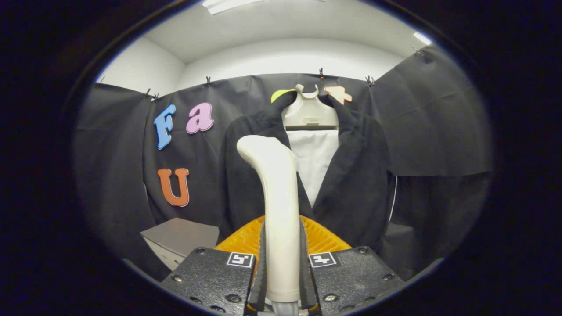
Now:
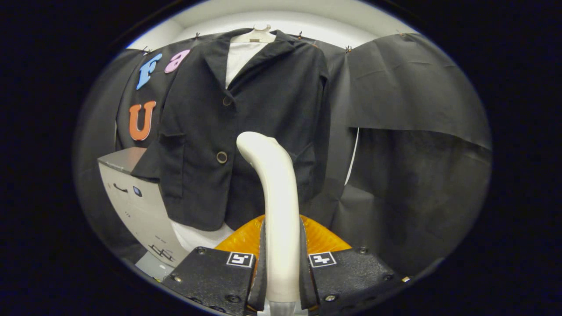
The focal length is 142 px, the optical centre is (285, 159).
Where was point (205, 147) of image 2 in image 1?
hidden
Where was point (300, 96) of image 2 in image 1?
[377, 197]
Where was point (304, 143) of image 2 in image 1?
[377, 233]
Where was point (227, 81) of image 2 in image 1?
[308, 195]
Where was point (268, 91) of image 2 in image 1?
[352, 201]
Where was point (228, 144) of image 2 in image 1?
hidden
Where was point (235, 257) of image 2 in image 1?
on the gripper
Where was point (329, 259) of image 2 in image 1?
on the gripper
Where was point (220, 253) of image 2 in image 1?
on the gripper
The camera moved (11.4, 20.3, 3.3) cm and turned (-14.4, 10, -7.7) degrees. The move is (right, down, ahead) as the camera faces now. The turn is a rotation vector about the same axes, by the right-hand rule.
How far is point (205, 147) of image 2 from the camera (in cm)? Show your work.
Match in image 1: hidden, so can't triangulate
Depth by eye ≈ 24.8 cm
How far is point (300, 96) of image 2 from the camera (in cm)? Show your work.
Match in image 1: (377, 197)
Lens distortion: too large to triangulate
Depth by eye ≈ 27.1 cm
